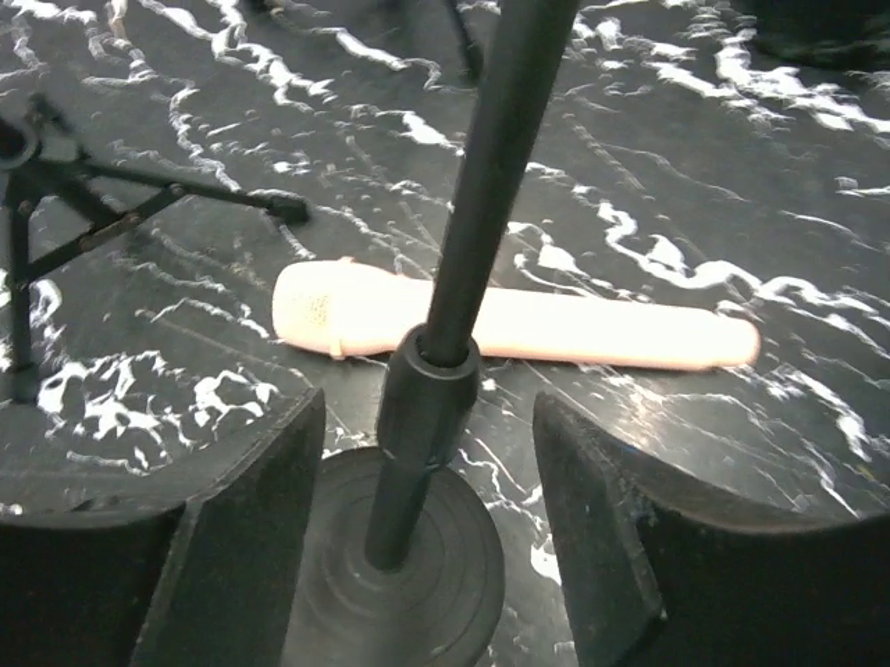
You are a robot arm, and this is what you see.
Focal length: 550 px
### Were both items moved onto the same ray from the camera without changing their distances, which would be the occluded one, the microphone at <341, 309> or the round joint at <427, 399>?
the microphone

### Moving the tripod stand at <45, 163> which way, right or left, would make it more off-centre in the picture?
left

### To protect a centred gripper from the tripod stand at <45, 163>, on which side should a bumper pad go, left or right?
left

